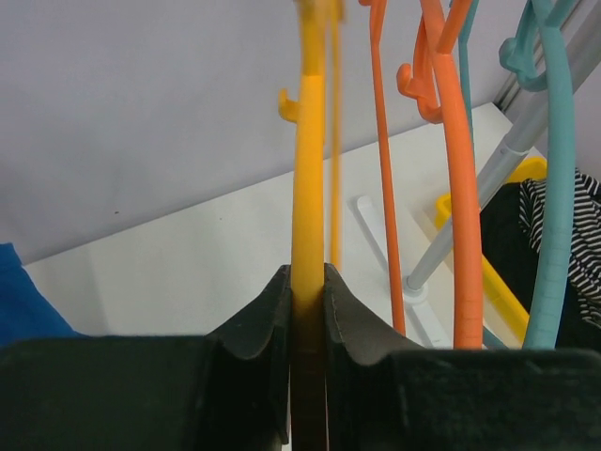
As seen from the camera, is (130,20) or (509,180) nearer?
(130,20)

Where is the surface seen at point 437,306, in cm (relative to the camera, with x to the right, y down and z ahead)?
(21.6, 13.2, 59.8)

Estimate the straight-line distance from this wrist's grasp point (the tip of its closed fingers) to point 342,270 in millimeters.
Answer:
482

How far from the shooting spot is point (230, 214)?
0.667m

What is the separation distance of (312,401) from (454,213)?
84 mm

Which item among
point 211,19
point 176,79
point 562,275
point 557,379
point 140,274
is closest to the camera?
point 557,379

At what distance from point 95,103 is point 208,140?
167 millimetres

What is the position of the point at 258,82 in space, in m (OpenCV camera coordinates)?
(-0.067, -0.206, 0.523)

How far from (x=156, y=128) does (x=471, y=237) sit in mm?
484

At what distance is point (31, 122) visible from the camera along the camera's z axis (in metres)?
0.426

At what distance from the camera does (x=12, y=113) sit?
40.9 cm

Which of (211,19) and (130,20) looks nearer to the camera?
(130,20)

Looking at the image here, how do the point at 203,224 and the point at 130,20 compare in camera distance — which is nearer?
the point at 130,20

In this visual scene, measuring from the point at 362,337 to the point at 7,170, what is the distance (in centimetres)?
55.8

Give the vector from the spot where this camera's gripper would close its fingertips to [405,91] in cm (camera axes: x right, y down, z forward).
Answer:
(4.6, -8.2, 2.3)

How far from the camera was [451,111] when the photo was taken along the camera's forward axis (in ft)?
0.476

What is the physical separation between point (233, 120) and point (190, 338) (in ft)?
1.844

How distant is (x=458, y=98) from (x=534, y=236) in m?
0.552

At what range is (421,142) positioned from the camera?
0.770 m

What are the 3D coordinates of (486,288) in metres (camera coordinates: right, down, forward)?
(0.302, 0.104, 0.605)

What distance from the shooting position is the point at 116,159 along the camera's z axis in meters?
0.523

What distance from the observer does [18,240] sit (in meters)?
0.566

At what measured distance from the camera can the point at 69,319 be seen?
56.6 centimetres

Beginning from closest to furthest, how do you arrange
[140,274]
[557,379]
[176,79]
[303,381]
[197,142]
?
[557,379]
[303,381]
[176,79]
[197,142]
[140,274]

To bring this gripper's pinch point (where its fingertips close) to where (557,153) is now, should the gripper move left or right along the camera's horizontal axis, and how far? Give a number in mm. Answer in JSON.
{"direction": "right", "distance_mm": 101}

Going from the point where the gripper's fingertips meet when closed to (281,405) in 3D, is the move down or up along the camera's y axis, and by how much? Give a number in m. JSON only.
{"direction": "down", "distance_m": 0.022}

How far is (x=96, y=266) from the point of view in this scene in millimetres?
610
